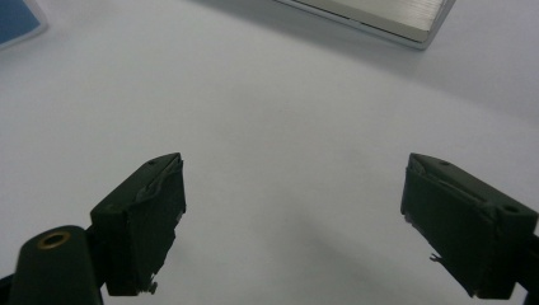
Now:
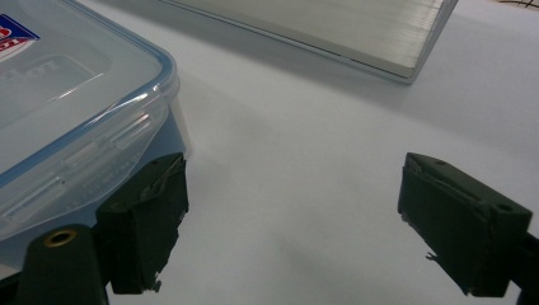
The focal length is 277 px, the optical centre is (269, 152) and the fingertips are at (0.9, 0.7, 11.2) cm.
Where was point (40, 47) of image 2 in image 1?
out of view
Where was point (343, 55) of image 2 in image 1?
[352, 18]
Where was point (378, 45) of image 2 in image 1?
[390, 6]
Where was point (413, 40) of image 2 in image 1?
[429, 1]
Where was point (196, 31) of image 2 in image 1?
out of view
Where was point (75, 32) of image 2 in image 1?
out of view
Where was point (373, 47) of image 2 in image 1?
[384, 9]
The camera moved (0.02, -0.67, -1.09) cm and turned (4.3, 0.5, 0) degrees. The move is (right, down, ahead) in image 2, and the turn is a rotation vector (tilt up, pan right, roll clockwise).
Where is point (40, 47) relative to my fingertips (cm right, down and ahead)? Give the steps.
Match in image 1: out of view, so can't triangulate
Depth ≈ 13.8 cm
Right of the camera = (x - centre x) × depth / focal length = (40 - 269) × 13.8 / 277 = -11.4 cm
Down from the camera = (y - centre y) × depth / focal length = (47 - 152) × 13.8 / 277 = -5.2 cm
From the fingertips = (right, down, depth) - fingertips = (-11.4, -5.2, 13.8) - (0.9, 0.7, 11.2) = (-12.3, -5.9, 2.6) cm
Between the fingers? no
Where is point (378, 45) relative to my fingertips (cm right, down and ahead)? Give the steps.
Match in image 1: (390, 6)
Lens distortion: small
With the camera's turn undone = (390, 6) rotated by (-4.3, -0.5, 0) degrees = (383, 32)
Disparity in y = 32 - 45 = -13 px
Pixels from centre = 32 - 152 = -120 px
Depth = (focal length × move down - pixels from centre × move ahead) / disparity = (277 × (-0.67) - (-120) × (-1.09)) / (-13) = (-185.59 - 130.8) / (-13) = -316.39 / (-13) = 24.3 cm
Right of the camera = (x - centre x) × depth / focal length = (378 - 269) × 24.3 / 277 = 9.6 cm
Down from the camera = (y - centre y) × depth / focal length = (45 - 152) × 24.3 / 277 = -9.4 cm
From the fingertips = (right, down, depth) - fingertips = (9.6, -9.4, 24.3) - (0.9, 0.7, 11.2) = (8.7, -10.1, 13.1) cm
Between the fingers? no
